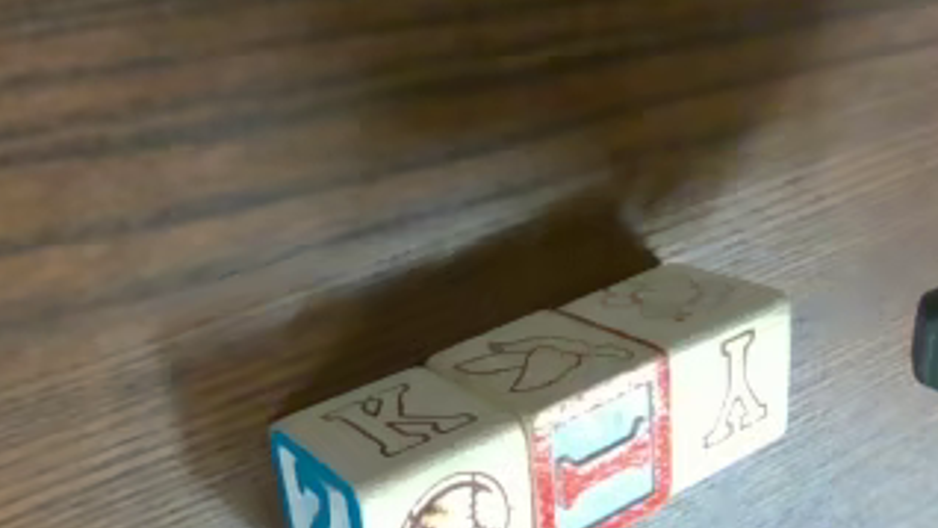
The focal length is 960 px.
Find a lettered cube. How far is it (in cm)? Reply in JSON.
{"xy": [703, 314], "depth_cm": 17.0}
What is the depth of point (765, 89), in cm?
19.6
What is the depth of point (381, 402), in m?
0.160
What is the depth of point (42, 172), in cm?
13.0
